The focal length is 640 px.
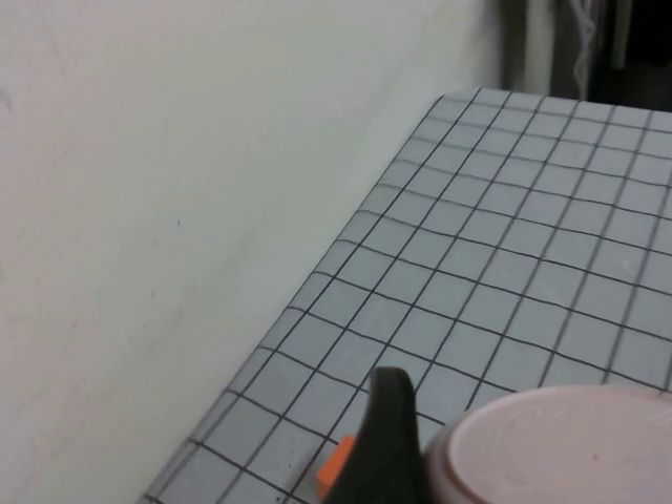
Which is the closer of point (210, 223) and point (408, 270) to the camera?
point (210, 223)

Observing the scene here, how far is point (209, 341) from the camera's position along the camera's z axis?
20.62 inches

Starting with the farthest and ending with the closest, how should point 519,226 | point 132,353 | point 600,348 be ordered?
point 519,226 → point 600,348 → point 132,353

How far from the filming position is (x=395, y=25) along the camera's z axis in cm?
68.6

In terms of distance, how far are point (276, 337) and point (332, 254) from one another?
131mm

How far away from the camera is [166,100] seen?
0.413 meters

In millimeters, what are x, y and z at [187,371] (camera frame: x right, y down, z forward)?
(-119, 89, 506)

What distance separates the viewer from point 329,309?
65.4 centimetres

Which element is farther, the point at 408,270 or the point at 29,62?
the point at 408,270

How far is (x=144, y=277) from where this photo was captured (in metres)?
0.435

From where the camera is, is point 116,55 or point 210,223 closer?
point 116,55

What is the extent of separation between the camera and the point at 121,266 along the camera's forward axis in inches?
16.27

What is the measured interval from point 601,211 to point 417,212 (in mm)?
200

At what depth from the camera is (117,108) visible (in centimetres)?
37.9

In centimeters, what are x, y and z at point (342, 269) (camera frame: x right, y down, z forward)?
(0.5, 1.2, 69.7)

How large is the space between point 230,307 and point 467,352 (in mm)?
220

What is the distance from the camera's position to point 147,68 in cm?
39.3

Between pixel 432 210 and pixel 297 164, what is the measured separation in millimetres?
226

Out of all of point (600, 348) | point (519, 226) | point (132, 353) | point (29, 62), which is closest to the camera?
point (29, 62)

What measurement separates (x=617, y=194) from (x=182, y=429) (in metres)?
0.528

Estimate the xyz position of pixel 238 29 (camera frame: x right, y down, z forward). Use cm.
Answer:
(-7.2, -16.4, 46.2)

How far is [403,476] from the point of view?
0.080 meters

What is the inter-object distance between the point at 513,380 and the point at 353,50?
342mm
